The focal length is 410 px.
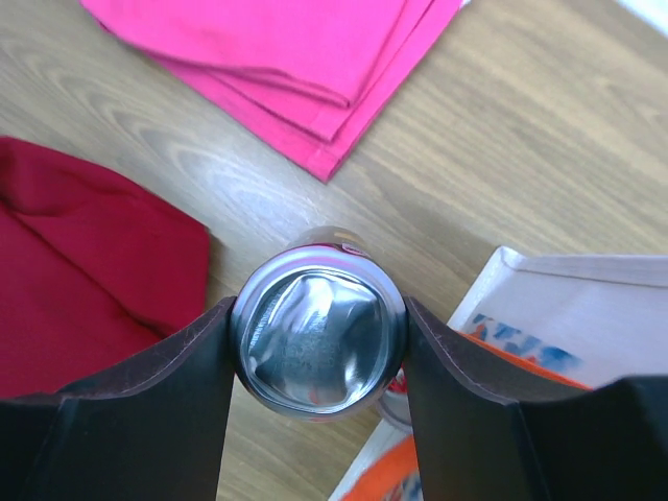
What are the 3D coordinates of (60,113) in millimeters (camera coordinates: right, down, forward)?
(-221, -111, 324)

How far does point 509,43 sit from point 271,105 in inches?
7.98

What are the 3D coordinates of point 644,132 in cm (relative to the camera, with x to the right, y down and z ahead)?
(25.6, -10.0, 33.6)

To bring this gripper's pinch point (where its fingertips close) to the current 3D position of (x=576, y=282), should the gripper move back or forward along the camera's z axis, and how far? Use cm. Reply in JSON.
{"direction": "forward", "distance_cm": 7.5}

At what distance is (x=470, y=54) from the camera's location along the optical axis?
333 millimetres

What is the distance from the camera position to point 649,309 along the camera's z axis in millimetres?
163

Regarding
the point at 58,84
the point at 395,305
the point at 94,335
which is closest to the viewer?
the point at 395,305

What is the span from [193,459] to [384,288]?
0.218 feet

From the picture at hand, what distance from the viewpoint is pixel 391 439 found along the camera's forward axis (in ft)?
1.028

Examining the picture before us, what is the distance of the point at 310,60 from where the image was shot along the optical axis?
0.292 metres

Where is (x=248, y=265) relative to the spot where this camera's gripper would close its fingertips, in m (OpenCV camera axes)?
(-0.064, -0.009, 0.176)

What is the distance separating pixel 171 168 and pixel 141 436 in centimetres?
29.2

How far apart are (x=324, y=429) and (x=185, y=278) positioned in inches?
6.32

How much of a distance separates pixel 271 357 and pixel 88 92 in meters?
0.314

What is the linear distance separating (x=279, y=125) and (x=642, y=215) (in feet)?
1.004

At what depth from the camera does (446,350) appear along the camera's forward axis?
9.3 centimetres

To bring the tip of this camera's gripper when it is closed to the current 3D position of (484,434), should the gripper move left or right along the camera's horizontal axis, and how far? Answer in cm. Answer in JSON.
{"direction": "right", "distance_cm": 2.8}

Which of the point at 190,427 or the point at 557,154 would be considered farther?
the point at 557,154

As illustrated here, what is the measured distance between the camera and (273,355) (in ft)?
0.398

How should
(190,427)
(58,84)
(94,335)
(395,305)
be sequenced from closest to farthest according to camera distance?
1. (190,427)
2. (395,305)
3. (94,335)
4. (58,84)

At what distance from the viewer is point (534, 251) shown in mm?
332

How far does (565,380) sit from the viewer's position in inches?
6.19

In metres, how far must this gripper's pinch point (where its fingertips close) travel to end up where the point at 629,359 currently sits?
0.119

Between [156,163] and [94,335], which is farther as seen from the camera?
[156,163]

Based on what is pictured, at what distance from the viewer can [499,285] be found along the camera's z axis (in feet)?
1.040

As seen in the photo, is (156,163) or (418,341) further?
(156,163)

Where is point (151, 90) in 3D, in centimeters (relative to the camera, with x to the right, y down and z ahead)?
(-14.8, -13.0, 32.6)
